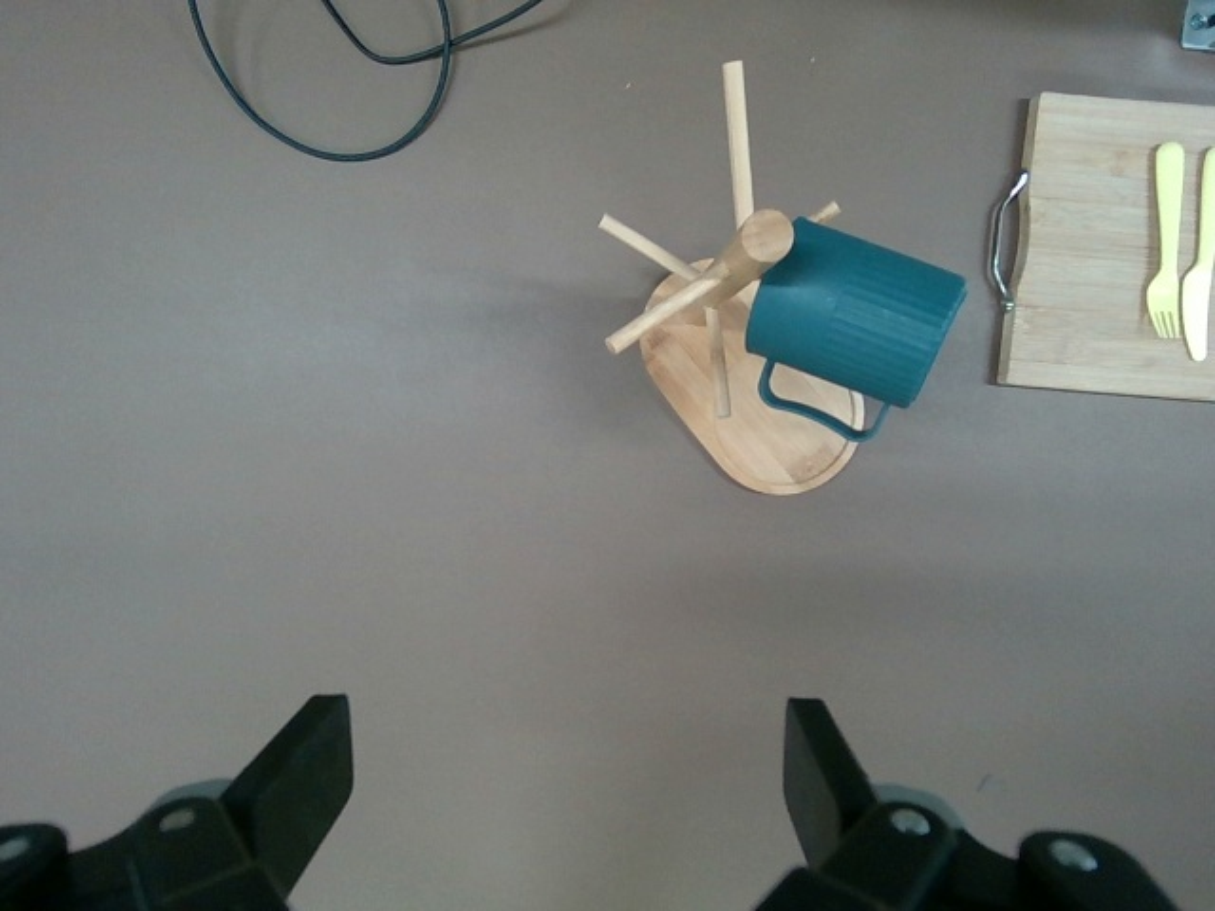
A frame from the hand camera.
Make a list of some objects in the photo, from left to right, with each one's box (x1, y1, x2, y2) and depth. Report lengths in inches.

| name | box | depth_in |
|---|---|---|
| wooden mug tree | [600, 61, 864, 495] | 24.2 |
| teal mug | [746, 218, 966, 442] | 14.5 |
| wooden cutting board | [997, 93, 1215, 400] | 24.0 |
| yellow fork | [1147, 142, 1185, 338] | 24.0 |

